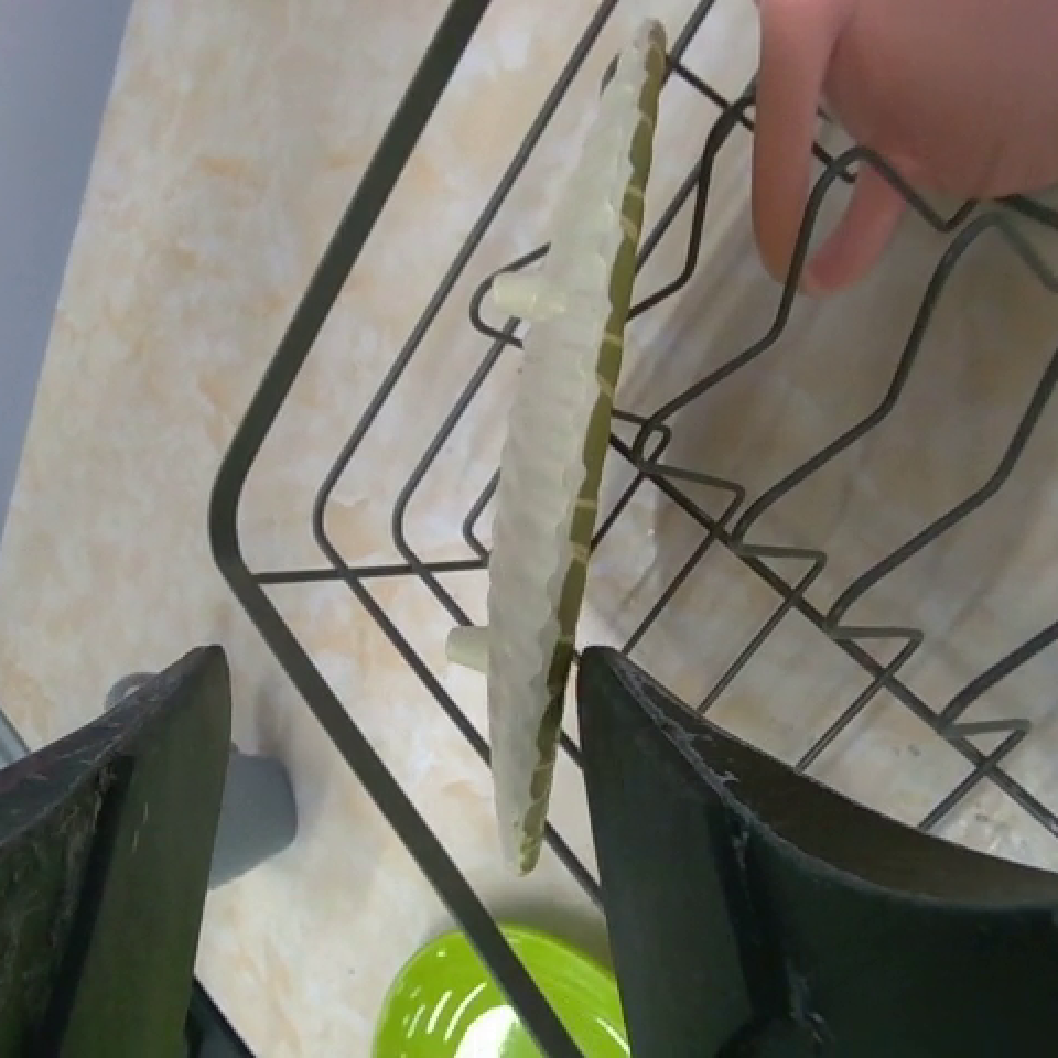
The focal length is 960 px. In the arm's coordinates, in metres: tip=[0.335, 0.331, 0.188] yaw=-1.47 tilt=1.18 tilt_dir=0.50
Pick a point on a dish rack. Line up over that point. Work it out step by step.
Dish rack: pixel (816, 583)
Spot straight below the gripper: (817, 676)
Gap right in the image ≈ 0.002 m
Gap up in the image ≈ 0.027 m
Image right, in the arm's axes = (cos(yaw), sin(yaw)) = (cos(-1.47), sin(-1.47)) = (0.101, -0.995)
Image up, in the arm's axes = (-sin(yaw), cos(yaw)) = (0.995, 0.101)
Move = gap right × image right + gap up × image up = 0.002 × (0.101, -0.995) + 0.027 × (0.995, 0.101) = (0.027, 0.001) m
New position = tip + move = (0.335, 0.331) + (0.027, 0.001) = (0.362, 0.332) m
Length of the move = √(0.027² + 0.001²) = 0.027 m
Lined up already (within 0.02 m)? 0.027 ≥ 0.02, so no
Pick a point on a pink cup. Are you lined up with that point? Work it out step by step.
Pink cup: pixel (997, 93)
Spot straight below the gripper: (817, 676)
Gap right in the image ≈ 0.072 m
Gap up in the image ≈ 0.113 m
Image right, in the arm's axes = (cos(yaw), sin(yaw)) = (cos(-1.47), sin(-1.47)) = (0.101, -0.995)
Image up, in the arm's axes = (-sin(yaw), cos(yaw)) = (0.995, 0.101)
Move = gap right × image right + gap up × image up = 0.072 × (0.101, -0.995) + 0.113 × (0.995, 0.101) = (0.120, -0.060) m
New position = tip + move = (0.335, 0.331) + (0.120, -0.060) = (0.455, 0.271) m
Length of the move = √(0.120² + (-0.060)²) = 0.134 m
Lined up (within 0.02 m)? 0.134 ≥ 0.02, so no
